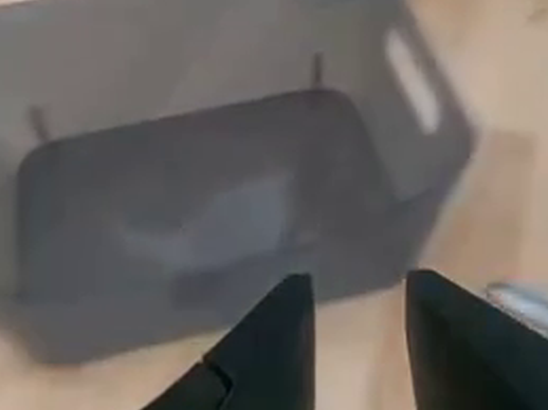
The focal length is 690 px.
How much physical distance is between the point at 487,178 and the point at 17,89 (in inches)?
8.78

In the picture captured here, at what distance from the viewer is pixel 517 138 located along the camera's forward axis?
33.7 cm

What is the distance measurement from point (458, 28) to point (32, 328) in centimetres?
27.6

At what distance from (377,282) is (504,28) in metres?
0.186

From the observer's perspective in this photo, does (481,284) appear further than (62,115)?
No

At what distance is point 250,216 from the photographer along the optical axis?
31.7 cm

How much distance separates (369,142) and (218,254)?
0.094 meters

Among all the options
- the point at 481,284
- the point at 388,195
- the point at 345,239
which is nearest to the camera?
the point at 345,239

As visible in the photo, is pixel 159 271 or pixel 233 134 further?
pixel 233 134

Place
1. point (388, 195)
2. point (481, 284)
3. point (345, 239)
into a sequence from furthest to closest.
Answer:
point (388, 195) > point (481, 284) > point (345, 239)

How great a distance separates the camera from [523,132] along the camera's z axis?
0.338 meters

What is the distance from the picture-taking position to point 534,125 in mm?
341

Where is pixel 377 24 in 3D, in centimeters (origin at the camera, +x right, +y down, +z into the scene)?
(4.7, -8.2, 30.7)

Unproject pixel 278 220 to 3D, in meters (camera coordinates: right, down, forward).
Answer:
(0.002, 0.007, 0.315)

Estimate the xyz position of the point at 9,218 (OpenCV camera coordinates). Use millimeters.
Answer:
(-121, 6, 316)

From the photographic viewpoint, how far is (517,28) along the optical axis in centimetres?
38.3

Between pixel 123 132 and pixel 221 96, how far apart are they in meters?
0.052

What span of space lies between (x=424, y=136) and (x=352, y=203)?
54 mm

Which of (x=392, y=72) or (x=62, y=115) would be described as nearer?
(x=392, y=72)

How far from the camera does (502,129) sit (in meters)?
0.340

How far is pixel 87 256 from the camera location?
30.9 cm

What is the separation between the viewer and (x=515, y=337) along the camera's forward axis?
0.080 meters

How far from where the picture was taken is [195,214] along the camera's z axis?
319 mm
